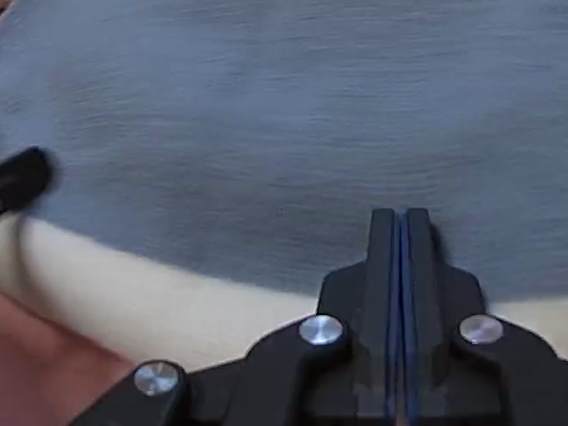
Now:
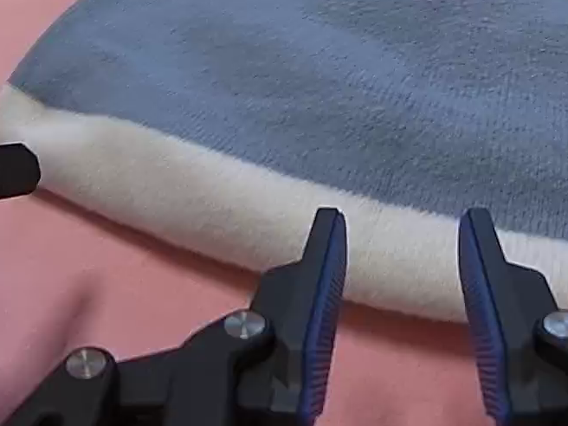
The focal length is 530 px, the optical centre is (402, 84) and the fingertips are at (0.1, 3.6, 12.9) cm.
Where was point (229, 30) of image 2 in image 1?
[94, 61]
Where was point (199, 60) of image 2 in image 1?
[71, 107]
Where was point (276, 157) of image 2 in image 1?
[132, 228]
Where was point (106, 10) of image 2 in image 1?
out of view
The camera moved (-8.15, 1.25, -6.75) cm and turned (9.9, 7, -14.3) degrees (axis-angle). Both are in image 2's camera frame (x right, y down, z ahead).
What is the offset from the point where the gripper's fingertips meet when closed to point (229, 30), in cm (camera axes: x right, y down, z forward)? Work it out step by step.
In image 1: (94, 61)
Lens distortion: too large to triangulate
Estimated depth ≈ 25.9 cm
Right of the camera ≈ -8.8 cm
Down from the camera ≈ -2.7 cm
From the fingertips = (right, down, depth) - fingertips = (-8.8, -2.7, 25.9) - (0.1, 3.6, 12.9) = (-8.9, -6.3, 13.0) cm
Would closing now pinch that exact spot? no
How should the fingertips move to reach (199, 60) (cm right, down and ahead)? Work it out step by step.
In image 1: (71, 107)
Lens distortion: too large to triangulate
Estimated depth ≈ 24.8 cm
Right of the camera ≈ -10.0 cm
Down from the camera ≈ -1.2 cm
From the fingertips = (right, down, depth) - fingertips = (-10.0, -1.2, 24.8) - (0.1, 3.6, 12.9) = (-10.1, -4.8, 11.9) cm
Would closing now pinch that exact spot? no
